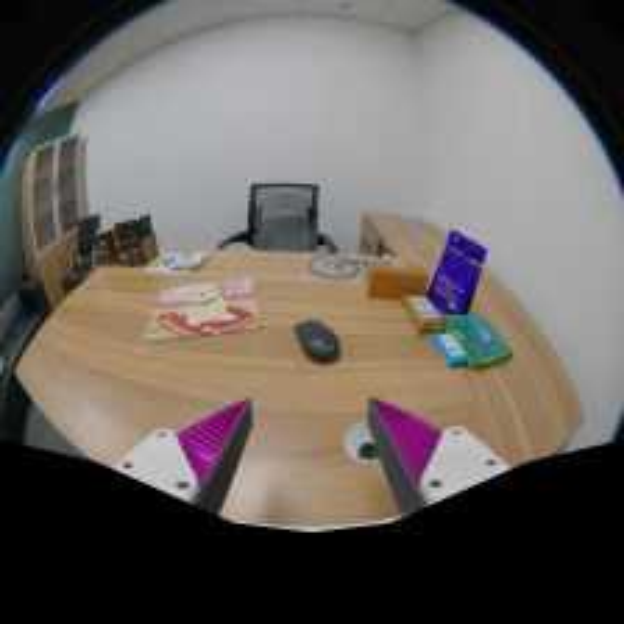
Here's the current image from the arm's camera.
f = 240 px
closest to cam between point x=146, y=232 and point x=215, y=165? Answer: point x=146, y=232
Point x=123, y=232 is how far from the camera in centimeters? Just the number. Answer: 60.3
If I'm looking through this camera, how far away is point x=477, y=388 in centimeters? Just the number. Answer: 36.1
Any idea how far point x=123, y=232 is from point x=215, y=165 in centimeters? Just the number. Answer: 126.1
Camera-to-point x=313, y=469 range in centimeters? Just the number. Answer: 25.7
